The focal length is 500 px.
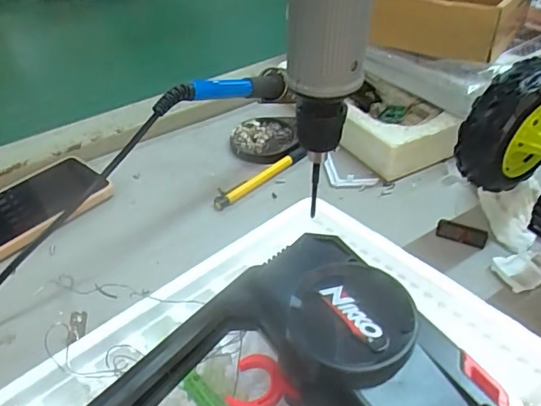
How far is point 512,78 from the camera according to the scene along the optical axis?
33.5 centimetres

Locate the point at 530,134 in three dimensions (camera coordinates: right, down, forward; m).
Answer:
(0.180, -0.047, 0.359)

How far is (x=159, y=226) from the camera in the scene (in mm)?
433

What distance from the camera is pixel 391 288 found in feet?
0.749

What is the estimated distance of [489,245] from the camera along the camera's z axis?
409mm

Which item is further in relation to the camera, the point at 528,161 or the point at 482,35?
the point at 482,35

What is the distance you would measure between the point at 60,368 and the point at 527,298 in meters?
0.318

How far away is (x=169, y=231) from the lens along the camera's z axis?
1.401 feet

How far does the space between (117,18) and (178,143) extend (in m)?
0.449

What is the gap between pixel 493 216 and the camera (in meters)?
0.424

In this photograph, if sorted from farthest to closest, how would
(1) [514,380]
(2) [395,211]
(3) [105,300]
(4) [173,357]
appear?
(2) [395,211]
(3) [105,300]
(1) [514,380]
(4) [173,357]

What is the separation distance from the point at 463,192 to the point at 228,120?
255mm

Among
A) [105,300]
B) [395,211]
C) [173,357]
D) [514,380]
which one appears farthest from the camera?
[395,211]

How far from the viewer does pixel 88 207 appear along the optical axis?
1.454 ft

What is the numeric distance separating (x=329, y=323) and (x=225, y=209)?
0.783 ft

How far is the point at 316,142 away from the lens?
0.243 m

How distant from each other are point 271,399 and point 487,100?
0.239 meters

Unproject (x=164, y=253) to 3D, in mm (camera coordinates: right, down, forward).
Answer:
(-87, 41, 407)

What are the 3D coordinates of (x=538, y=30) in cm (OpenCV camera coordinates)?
(26.7, -17.2, 51.6)

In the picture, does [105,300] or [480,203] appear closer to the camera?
[105,300]

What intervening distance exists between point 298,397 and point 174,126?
0.385m

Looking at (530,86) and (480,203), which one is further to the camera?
(480,203)

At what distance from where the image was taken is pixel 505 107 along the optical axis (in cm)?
33.1
